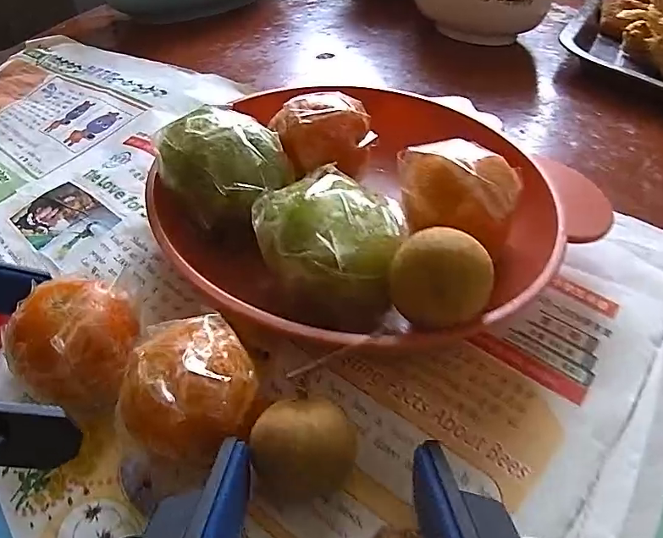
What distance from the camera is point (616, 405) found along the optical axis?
13.7cm

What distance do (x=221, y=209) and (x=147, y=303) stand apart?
0.147 ft

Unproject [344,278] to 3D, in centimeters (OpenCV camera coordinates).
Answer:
(0.3, 0.3, 13.6)

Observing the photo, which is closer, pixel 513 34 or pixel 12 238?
pixel 12 238

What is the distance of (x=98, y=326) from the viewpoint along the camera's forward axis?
133mm

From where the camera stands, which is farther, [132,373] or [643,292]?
[643,292]

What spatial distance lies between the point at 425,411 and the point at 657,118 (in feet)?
0.870

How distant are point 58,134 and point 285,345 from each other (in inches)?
8.82

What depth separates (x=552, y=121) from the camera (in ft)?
0.868

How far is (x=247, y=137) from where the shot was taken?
17.5 centimetres

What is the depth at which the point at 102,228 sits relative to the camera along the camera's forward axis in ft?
0.679

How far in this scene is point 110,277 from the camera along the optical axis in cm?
18.9

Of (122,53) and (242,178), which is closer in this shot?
(242,178)

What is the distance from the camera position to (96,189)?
0.744 ft

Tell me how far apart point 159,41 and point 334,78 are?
18.3 centimetres

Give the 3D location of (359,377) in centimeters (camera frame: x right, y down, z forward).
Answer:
(0.8, 3.2, 15.1)

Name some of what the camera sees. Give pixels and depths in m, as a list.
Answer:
- orange plate (532, 269): 0.154 m
- brown fruit (305, 447): 0.113 m

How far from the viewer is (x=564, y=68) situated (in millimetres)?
321
